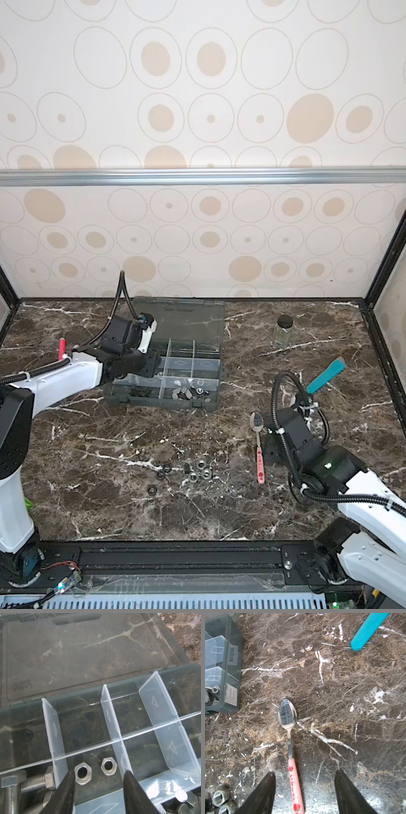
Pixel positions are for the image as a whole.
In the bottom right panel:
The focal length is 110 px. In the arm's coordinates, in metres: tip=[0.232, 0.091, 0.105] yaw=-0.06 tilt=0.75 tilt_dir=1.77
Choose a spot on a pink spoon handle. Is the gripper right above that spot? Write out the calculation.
Pink spoon handle: pixel (293, 778)
Going straight down, the gripper lands at: (318, 760)
Offset right in the image ≈ -0.037 m
Offset up in the image ≈ -0.023 m
Image right, in the arm's axes = (cos(yaw), sin(yaw)) = (cos(-0.06), sin(-0.06)) = (0.998, -0.060)
Image up, in the arm's axes = (-sin(yaw), cos(yaw)) = (0.060, 0.998)
Move = offset right × image right + offset up × image up = -0.037 × (0.998, -0.060) + (-0.023) × (0.060, 0.998) = (-0.038, -0.021) m
New position = tip + move = (0.232, 0.091) + (-0.038, -0.021) = (0.194, 0.070) m
Distance to move = √((-0.038)² + (-0.021)²) = 0.043 m
Lined up (within 0.02 m)? 0.043 ≥ 0.02, so no
